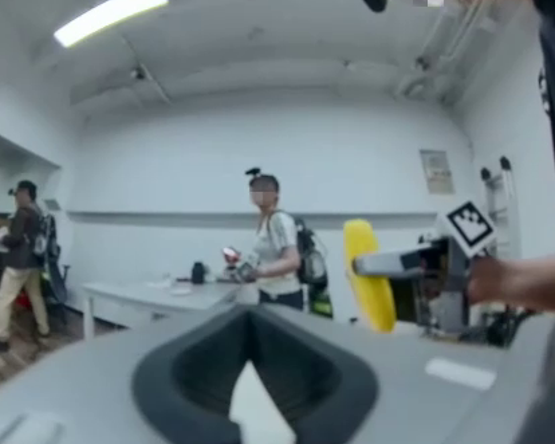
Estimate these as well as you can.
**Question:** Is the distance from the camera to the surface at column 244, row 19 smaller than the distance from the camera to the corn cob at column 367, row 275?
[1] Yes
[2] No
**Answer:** [2] No

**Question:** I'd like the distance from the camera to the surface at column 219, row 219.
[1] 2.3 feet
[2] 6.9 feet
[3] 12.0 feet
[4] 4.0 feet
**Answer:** [2] 6.9 feet

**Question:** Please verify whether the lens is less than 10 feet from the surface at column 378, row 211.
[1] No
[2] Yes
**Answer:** [2] Yes

